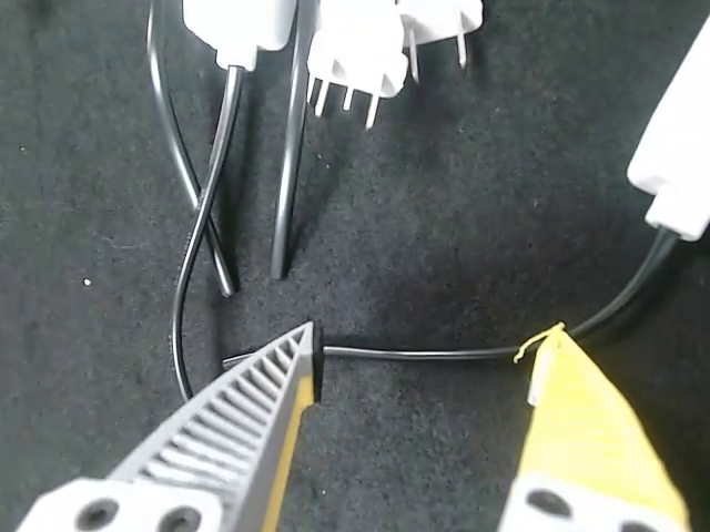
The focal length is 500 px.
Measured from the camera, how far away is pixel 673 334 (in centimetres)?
12.7

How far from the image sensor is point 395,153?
0.482 ft

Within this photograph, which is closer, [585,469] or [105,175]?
[585,469]

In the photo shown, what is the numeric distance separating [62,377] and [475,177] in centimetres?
15.6

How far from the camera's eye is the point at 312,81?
0.471 feet

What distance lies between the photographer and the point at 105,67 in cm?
17.6

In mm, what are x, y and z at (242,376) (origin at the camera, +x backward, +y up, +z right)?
(-105, -24, -21)

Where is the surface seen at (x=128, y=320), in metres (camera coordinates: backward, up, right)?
(-0.173, -0.021, -0.073)

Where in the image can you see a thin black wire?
(422, 353)

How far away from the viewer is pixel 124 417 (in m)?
0.173

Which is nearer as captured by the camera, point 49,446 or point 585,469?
point 585,469

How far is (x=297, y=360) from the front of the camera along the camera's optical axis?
11.1 cm

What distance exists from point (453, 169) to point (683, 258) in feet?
0.203

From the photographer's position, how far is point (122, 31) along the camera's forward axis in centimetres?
17.5

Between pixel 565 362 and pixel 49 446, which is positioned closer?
pixel 565 362

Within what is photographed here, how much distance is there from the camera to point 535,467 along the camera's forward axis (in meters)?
0.096

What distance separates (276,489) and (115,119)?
0.455 feet

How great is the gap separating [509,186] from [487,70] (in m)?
0.033
